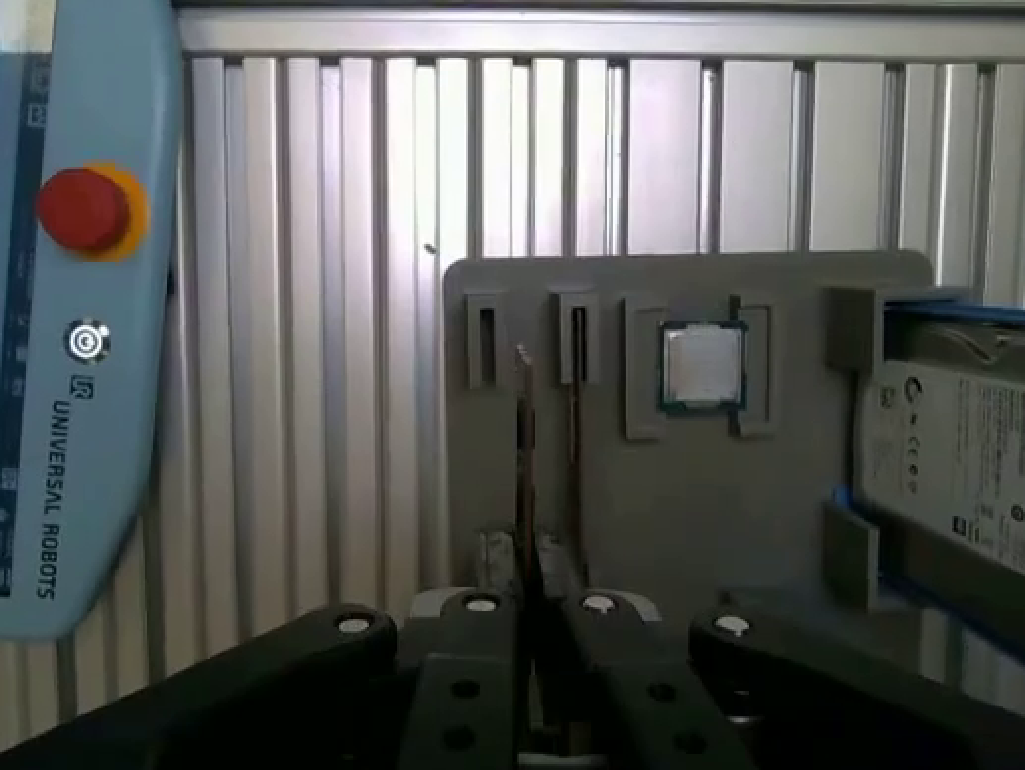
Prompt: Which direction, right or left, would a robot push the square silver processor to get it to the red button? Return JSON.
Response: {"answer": "left"}

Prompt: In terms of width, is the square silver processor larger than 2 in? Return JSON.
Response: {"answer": false}

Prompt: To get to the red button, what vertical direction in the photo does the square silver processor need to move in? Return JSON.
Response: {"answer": "up"}

